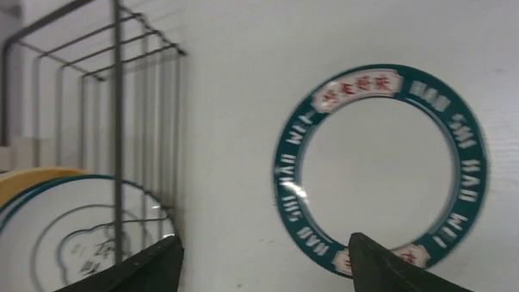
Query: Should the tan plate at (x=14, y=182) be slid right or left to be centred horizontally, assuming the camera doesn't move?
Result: Right.
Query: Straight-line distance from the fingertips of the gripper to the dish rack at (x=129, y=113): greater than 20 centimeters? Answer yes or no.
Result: Yes.
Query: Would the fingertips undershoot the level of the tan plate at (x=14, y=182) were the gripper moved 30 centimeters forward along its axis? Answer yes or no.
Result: No.
